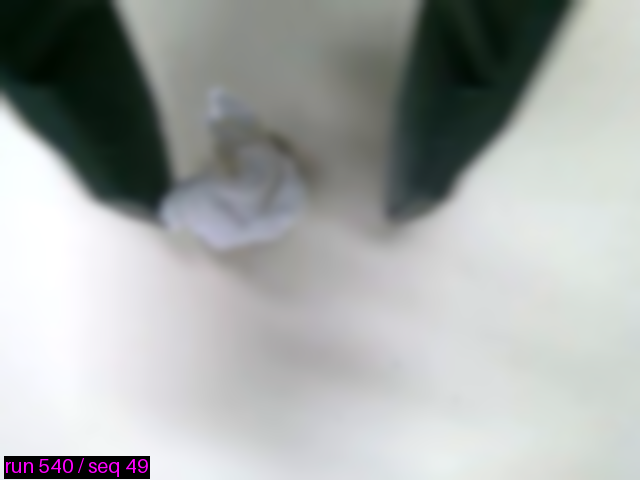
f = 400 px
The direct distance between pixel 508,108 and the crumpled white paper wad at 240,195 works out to six centimetres.
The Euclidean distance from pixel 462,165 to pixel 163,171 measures six centimetres.
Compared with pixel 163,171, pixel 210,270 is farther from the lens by three centimetres.
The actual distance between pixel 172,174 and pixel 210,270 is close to four centimetres.
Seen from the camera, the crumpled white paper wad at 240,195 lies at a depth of nine centimetres.
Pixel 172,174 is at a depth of nine centimetres.
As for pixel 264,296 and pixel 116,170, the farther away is pixel 264,296.
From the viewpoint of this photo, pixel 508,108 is seven centimetres away.
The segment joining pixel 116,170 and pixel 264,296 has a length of six centimetres.
